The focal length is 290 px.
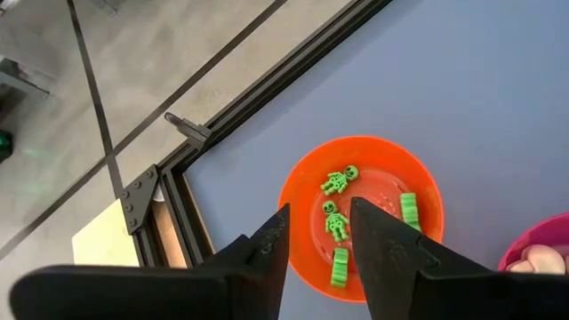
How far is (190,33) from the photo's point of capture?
5.974ft

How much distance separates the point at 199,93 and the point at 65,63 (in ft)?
5.75

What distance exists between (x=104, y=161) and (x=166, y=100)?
565 mm

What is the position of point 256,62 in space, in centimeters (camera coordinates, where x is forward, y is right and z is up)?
(148.6, -15.6, 51.6)

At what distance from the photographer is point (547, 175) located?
0.649 ft

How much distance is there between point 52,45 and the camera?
8.826ft

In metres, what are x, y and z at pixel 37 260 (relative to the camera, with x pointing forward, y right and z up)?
(1.769, -1.545, -0.611)

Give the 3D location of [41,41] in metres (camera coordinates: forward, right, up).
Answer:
(2.637, -2.270, 1.121)

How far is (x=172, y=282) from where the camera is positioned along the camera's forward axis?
35 millimetres

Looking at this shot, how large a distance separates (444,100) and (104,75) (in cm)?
248.4

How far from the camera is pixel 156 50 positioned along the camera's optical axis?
1.93 metres

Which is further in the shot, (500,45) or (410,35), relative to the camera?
(410,35)

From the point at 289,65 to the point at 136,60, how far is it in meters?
2.08

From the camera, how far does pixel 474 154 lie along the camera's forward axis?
0.724ft

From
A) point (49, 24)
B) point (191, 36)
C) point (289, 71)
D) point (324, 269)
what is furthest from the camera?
point (49, 24)

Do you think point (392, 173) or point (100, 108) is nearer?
point (392, 173)

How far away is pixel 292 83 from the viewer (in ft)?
1.04

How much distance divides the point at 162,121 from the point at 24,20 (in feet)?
8.66

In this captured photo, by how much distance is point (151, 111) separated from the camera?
173.9 centimetres

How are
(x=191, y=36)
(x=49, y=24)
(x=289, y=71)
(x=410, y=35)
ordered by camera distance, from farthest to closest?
(x=49, y=24)
(x=191, y=36)
(x=289, y=71)
(x=410, y=35)

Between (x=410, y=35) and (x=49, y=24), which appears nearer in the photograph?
(x=410, y=35)

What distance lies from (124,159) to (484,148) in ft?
6.09

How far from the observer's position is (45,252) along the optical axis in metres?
1.76
